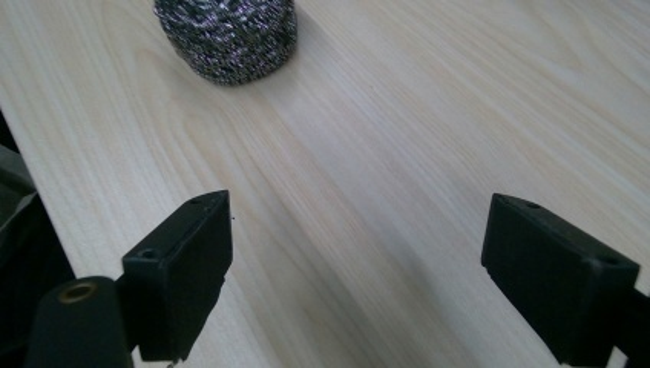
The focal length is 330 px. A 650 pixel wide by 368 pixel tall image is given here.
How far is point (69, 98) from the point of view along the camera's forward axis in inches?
6.41

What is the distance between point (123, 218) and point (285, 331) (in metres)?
0.084

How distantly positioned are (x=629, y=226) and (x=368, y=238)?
105 millimetres

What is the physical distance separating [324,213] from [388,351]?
0.058 meters

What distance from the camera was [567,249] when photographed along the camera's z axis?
0.066m

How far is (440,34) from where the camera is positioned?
0.553ft

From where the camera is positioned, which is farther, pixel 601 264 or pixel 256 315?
pixel 256 315

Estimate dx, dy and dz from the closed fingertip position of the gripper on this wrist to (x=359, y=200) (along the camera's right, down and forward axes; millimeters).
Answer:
(6, 0, 29)

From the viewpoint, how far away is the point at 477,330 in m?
0.123

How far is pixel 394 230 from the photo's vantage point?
0.449 ft

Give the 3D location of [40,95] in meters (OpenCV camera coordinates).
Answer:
(-0.140, -0.043, 0.164)

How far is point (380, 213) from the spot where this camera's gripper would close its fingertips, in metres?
0.031

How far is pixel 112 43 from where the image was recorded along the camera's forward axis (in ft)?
0.572

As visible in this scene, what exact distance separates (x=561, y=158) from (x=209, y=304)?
0.494ft

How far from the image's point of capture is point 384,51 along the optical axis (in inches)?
6.54

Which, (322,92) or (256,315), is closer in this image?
(256,315)

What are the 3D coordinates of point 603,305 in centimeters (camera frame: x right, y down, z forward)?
(5.2, 2.3, 6.2)

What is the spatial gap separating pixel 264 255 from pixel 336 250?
29 millimetres

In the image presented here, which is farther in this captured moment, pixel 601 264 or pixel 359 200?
pixel 359 200

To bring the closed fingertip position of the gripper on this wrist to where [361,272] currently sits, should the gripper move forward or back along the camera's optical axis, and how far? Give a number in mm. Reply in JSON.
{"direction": "forward", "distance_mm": 20}

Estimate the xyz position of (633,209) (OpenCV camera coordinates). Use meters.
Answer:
(0.126, 0.010, 0.135)

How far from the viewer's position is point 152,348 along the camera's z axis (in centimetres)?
6.5

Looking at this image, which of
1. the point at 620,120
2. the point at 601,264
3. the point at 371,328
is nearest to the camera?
the point at 601,264

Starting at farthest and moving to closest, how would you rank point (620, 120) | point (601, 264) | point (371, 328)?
point (620, 120), point (371, 328), point (601, 264)

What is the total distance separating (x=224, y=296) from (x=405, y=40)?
147mm

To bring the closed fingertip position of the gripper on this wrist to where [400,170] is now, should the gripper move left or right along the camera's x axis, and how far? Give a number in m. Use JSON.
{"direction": "right", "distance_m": 0.024}

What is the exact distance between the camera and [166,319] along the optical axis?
0.208 feet
